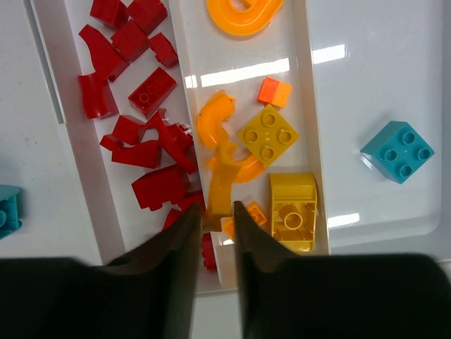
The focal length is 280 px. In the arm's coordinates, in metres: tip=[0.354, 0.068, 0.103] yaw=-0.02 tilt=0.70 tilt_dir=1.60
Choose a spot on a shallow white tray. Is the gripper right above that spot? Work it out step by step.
Shallow white tray: pixel (366, 92)
Going straight down, the gripper lands at: (217, 207)
Offset right in the image ≈ 0.105 m
Offset up in the image ≈ 0.065 m
Image right, in the arm's axes = (cos(yaw), sin(yaw)) = (cos(-0.02), sin(-0.02)) = (1.000, -0.020)
Image up, in the arm's axes = (-sin(yaw), cos(yaw)) = (0.020, 1.000)
Move = offset right * image right + offset up * image up = 0.105 * (1.000, -0.020) + 0.065 * (0.020, 1.000) = (0.106, 0.063) m
Goal = tip + move = (0.354, 0.068) + (0.106, 0.063) = (0.460, 0.131) m
Length of the move = sqrt(0.106^2 + 0.063^2) = 0.123 m
Lined up (within 0.02 m)? 0.123 >= 0.02, so no
